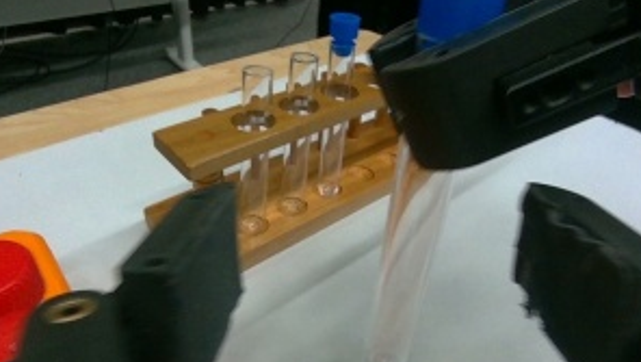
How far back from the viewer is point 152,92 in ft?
1.551

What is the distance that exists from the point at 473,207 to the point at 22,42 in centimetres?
213.7

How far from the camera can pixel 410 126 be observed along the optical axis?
89 mm

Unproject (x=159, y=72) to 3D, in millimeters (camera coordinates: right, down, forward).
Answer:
(-618, -414, 1843)

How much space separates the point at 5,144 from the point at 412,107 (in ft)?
1.327

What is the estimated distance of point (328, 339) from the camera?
24.0 centimetres

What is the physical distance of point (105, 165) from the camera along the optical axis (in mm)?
342

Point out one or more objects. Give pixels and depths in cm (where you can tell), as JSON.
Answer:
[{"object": "tube", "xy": [408, 254]}, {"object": "wooden rack", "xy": [234, 144], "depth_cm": 22.4}]

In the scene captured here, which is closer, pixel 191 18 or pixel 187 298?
pixel 187 298

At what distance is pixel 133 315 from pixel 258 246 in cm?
20.2

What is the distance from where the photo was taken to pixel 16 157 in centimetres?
34.1

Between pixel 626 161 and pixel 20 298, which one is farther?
pixel 626 161

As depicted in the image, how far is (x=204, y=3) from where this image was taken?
91.44 inches

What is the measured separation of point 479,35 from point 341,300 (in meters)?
0.201

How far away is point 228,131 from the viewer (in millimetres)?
232

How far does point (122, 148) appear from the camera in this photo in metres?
0.360

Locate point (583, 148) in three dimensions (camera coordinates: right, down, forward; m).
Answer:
(0.236, -0.029, 0.413)

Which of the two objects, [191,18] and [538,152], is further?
[191,18]
